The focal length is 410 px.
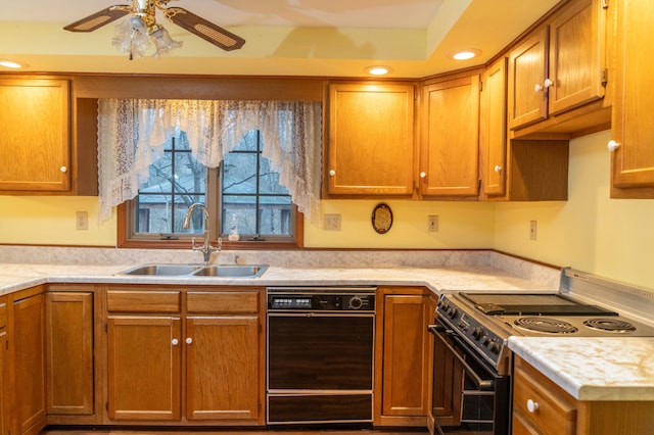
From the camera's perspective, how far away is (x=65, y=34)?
233 centimetres

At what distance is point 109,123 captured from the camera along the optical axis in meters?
2.85

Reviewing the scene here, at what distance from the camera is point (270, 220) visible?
305cm

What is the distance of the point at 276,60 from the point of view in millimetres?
2375

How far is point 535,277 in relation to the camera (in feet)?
7.84

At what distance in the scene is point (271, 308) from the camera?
7.75 ft

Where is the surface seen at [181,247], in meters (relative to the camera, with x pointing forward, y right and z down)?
(2.94, -1.04, 0.22)

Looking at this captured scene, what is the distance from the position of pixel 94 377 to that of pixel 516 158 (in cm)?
266

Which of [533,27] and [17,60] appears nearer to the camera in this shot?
[533,27]

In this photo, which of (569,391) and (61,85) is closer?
(569,391)

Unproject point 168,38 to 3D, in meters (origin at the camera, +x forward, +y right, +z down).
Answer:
(1.67, -0.65, -0.73)

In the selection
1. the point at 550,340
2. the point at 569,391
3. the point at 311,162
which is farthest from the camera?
the point at 311,162

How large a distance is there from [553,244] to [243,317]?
5.86 ft

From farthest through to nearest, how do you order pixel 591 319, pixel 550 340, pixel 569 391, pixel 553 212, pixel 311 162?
pixel 311 162 > pixel 553 212 > pixel 591 319 > pixel 550 340 > pixel 569 391

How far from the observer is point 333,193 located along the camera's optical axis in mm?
2668

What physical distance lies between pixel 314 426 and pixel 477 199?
1.66 meters

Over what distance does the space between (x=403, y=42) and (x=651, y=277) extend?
1.67 meters

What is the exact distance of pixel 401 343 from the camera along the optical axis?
240 centimetres

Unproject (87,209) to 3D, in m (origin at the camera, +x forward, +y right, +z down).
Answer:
(2.95, -1.72, -0.06)

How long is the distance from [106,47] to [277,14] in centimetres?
101

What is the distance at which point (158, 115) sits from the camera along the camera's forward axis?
2.80m

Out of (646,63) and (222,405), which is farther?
(222,405)

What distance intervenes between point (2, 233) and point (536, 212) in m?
3.61
